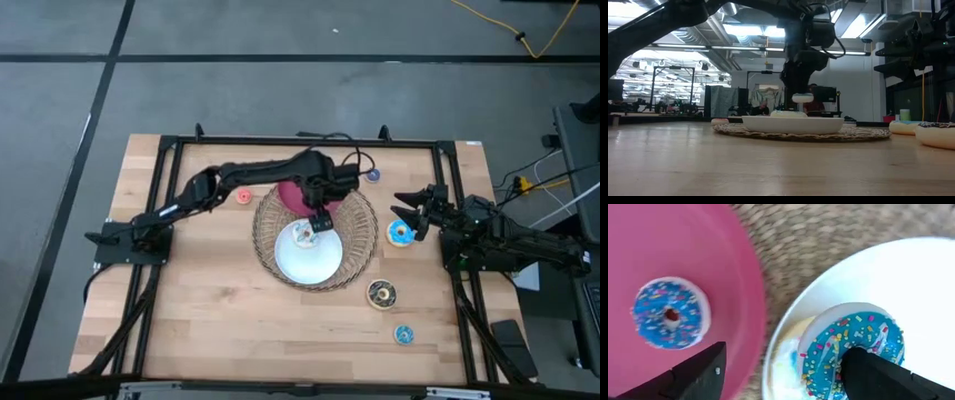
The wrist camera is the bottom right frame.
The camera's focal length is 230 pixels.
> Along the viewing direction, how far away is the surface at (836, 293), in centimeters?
I'd say 15.7 centimeters.
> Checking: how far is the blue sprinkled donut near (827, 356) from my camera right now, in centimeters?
Maybe 9.9 centimeters.
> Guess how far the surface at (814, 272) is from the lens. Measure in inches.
It's about 6.8 inches away.
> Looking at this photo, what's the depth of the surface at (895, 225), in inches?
About 6.8 inches from the camera.
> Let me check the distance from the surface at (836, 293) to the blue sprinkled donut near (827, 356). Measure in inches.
~2.6 inches
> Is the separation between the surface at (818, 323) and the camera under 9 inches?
Yes.
